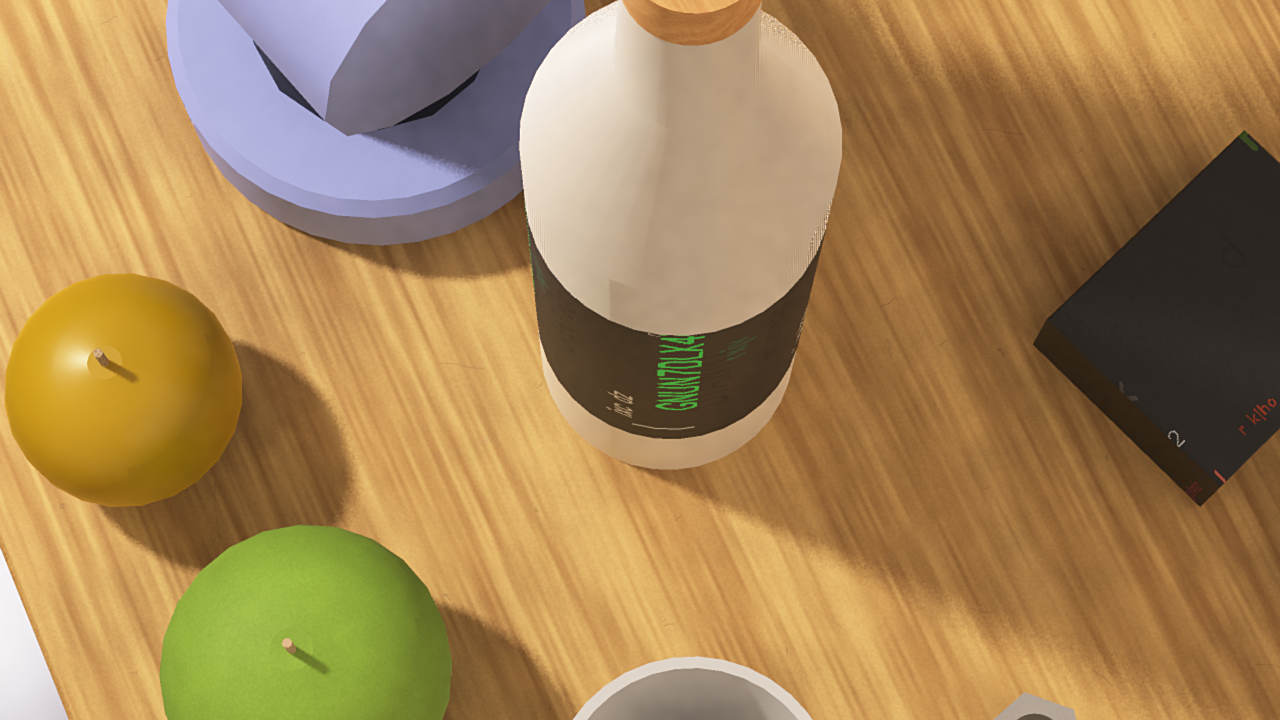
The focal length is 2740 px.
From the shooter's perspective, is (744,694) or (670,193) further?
(744,694)

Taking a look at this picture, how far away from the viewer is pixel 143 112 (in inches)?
33.15

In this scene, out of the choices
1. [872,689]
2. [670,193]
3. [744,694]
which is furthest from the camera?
[872,689]

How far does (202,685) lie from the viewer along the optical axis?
73.0 centimetres

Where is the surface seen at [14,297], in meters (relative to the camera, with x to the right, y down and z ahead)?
(-0.189, -0.019, 0.826)

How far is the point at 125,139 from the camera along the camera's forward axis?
0.840 meters

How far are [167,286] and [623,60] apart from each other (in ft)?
0.809

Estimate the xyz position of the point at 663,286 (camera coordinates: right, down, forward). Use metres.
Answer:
(0.005, -0.017, 0.633)

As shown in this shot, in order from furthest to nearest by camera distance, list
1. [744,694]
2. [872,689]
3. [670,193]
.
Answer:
1. [872,689]
2. [744,694]
3. [670,193]

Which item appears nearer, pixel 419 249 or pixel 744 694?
pixel 744 694

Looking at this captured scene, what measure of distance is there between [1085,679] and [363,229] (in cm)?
25.0

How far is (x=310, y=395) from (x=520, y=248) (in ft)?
0.254

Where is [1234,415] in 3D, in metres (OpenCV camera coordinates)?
(0.171, 0.016, 0.790)

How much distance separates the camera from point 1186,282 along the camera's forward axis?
0.800m

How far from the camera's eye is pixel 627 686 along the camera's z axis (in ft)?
2.342

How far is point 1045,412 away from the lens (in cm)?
82.0

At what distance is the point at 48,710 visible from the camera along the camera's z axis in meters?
1.472

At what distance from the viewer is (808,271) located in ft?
2.233

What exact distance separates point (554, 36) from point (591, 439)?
0.120 meters

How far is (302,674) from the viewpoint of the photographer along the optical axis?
28.50 inches

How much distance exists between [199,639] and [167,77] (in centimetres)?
19.9

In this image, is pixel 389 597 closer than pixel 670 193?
No

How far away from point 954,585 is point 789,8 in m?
0.187
